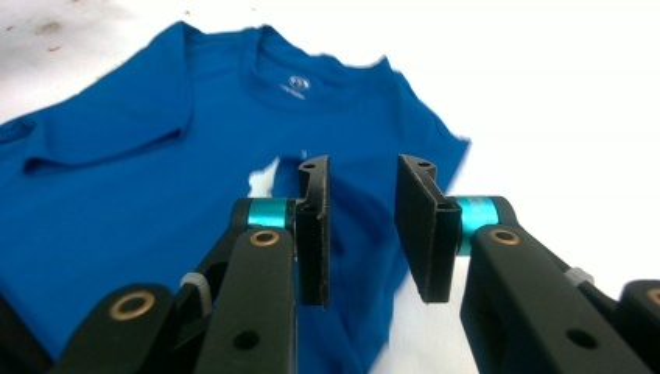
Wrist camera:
the surface at (207, 72) / the surface at (168, 190) distance - 0.123 meters.
which nearer the surface at (461, 204) or the surface at (25, 141) - The surface at (461, 204).
the shirt at (154, 156) camera distance - 0.235 meters.
